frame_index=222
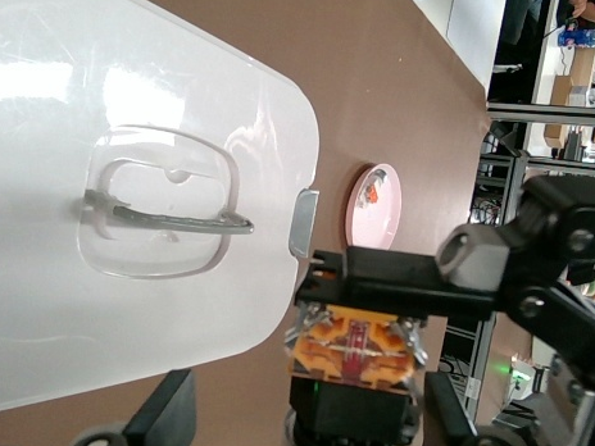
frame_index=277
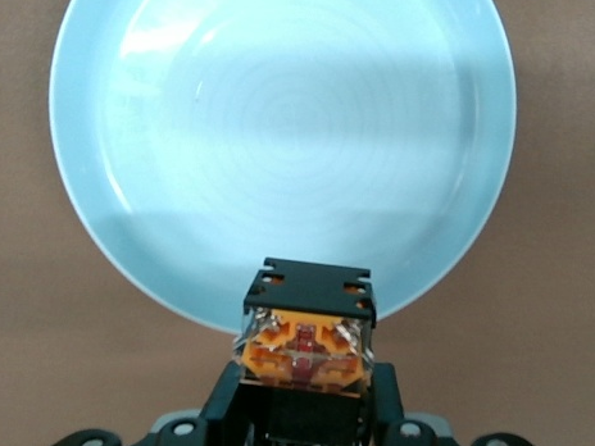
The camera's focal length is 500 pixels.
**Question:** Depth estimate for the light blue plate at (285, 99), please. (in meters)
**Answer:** 0.206

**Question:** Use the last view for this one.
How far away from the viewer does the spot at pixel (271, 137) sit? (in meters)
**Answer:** 0.210

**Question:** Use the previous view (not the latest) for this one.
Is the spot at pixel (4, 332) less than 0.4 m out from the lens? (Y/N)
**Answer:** Y.

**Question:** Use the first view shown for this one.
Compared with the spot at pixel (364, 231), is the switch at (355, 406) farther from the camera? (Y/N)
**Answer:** N.

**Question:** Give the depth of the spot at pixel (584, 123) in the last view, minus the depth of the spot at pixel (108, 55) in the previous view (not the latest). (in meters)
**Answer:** -0.056

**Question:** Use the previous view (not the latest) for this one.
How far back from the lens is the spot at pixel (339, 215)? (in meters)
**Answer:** 0.815

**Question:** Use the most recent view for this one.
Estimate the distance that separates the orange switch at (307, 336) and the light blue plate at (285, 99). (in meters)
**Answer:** 0.113

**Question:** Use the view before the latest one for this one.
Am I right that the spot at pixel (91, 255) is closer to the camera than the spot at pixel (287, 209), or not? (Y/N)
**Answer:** Y.

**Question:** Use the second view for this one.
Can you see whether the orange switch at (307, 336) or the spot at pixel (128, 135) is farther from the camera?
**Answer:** spot at pixel (128, 135)

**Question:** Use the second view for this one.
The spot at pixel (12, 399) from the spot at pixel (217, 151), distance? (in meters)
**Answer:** 0.155

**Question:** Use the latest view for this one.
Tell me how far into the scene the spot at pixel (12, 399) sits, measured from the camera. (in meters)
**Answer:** 0.245

